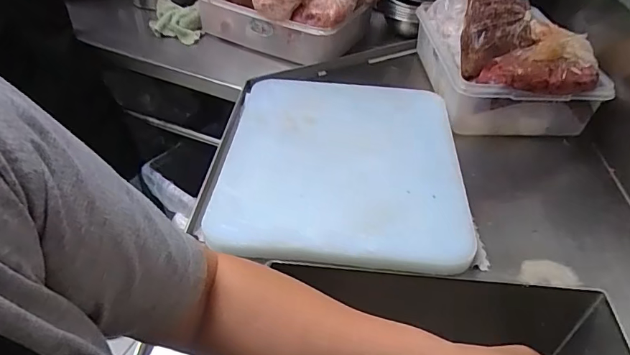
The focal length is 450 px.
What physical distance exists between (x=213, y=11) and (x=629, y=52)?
2.653 ft

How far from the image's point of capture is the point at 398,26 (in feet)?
3.521

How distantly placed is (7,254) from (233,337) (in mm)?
175

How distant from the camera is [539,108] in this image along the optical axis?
0.727 metres

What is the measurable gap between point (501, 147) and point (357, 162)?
0.923 feet

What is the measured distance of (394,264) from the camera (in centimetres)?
54.6

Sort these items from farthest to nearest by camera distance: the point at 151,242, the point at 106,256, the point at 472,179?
the point at 472,179 > the point at 151,242 > the point at 106,256

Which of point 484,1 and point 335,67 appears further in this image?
point 335,67

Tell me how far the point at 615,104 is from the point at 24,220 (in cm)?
82.8

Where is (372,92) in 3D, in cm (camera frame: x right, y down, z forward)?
(10.6, -15.6, 82.3)

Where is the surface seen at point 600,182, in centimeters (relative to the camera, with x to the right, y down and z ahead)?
(45.3, 0.8, 70.2)

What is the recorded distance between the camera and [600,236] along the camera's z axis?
0.605m

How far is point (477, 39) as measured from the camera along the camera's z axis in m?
0.746

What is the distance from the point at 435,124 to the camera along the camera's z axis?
28.21 inches

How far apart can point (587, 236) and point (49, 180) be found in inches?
25.15

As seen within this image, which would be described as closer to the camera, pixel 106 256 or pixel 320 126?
pixel 106 256

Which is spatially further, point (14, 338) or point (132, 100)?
point (132, 100)

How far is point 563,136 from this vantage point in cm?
77.5

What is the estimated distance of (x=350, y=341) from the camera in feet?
1.091

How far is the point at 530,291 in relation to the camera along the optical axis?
1.792 ft

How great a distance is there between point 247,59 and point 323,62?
7.25 inches

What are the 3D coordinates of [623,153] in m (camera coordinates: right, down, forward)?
(0.493, -0.038, 0.705)

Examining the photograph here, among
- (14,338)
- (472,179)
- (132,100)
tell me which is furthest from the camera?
(132,100)
